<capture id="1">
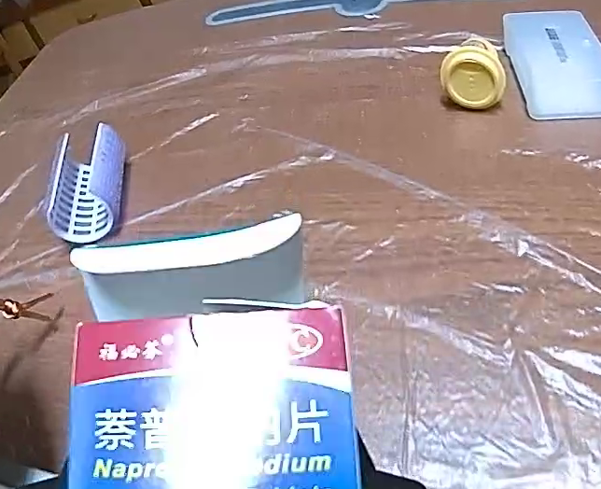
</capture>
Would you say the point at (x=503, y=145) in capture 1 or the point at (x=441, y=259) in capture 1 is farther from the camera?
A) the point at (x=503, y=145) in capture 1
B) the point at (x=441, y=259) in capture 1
A
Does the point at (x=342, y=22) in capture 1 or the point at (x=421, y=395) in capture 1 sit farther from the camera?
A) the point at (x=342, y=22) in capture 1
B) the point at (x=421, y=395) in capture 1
A
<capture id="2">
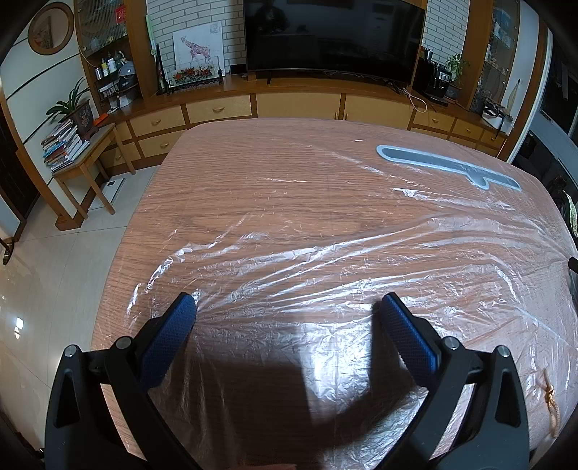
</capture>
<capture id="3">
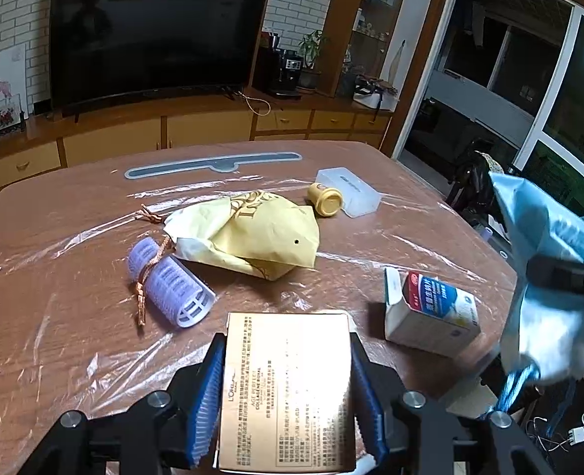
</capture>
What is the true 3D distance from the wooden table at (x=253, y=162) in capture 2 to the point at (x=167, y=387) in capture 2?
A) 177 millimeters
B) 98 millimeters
A
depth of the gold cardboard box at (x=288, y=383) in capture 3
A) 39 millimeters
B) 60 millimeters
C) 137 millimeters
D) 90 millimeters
D
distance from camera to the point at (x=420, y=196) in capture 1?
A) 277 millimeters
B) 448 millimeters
A
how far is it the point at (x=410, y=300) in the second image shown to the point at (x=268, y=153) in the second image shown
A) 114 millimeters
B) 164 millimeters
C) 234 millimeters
B
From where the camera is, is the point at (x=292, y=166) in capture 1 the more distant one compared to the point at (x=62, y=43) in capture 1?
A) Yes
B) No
B
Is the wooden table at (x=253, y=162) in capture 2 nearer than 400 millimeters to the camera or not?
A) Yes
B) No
A
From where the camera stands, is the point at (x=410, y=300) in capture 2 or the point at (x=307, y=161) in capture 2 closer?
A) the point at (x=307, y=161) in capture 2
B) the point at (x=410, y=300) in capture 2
B
